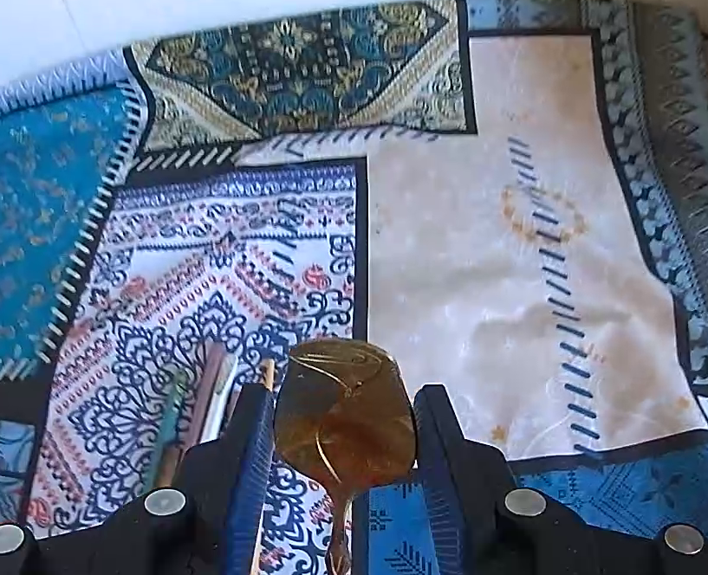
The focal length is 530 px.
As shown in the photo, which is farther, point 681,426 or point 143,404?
point 143,404

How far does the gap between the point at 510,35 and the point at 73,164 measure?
336 mm

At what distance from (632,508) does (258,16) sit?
1.220 feet

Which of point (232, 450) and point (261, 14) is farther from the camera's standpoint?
point (261, 14)

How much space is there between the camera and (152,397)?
0.252 metres

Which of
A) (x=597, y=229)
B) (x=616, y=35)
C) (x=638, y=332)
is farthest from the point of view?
(x=616, y=35)

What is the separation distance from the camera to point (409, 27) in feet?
1.080

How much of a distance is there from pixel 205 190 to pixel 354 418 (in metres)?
0.248

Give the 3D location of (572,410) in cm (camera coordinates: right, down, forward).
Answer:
(10.1, 5.7, 22.9)

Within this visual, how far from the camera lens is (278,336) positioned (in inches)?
10.35

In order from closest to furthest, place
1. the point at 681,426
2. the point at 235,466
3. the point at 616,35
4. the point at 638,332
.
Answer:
the point at 235,466 < the point at 681,426 < the point at 638,332 < the point at 616,35

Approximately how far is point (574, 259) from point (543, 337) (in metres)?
0.052

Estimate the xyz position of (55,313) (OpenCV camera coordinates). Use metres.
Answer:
(-0.180, 0.017, 0.286)

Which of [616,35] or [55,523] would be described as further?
[616,35]

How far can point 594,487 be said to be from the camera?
0.680 ft

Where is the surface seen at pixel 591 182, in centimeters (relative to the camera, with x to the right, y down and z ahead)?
(14.9, -6.5, 30.7)

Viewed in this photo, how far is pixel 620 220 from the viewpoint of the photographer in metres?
0.288

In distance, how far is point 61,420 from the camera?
0.247 metres

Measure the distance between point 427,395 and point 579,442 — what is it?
0.145 m

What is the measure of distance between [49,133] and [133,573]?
435 millimetres

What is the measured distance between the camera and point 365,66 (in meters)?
0.352

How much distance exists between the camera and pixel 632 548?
7.0 cm

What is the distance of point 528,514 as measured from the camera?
7.5 centimetres
